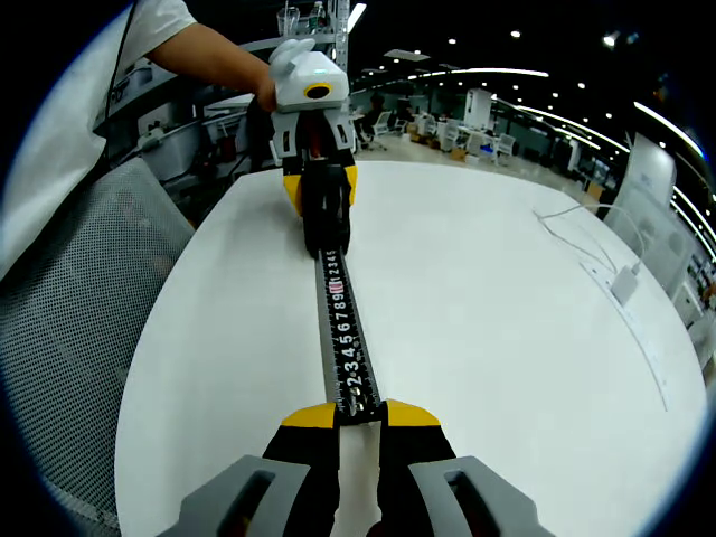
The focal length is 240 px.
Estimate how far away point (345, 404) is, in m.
0.115
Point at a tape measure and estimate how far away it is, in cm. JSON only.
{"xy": [347, 360], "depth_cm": 14.3}
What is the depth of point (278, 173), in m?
0.482
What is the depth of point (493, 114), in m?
3.617
